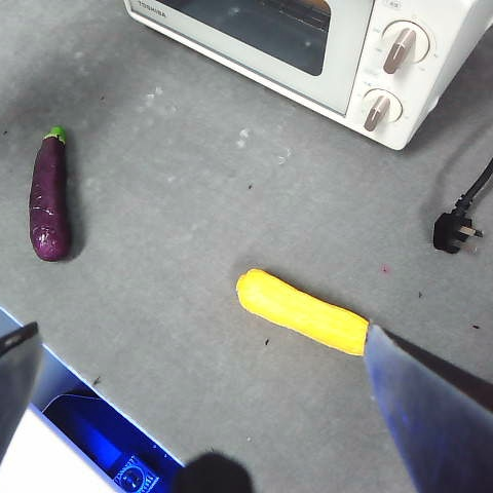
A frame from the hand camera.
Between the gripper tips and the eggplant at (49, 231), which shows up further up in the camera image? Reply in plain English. The eggplant at (49, 231) is further up in the camera image.
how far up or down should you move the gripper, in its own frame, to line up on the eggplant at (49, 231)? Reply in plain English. You'd move 3.1 inches down.
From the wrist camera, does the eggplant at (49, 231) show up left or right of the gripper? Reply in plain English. I'm going with left.
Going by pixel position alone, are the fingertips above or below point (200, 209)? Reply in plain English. The fingertips appear below point (200, 209) in the photo.
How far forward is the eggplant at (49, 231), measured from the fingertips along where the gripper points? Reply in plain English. Close to 12.4 inches.
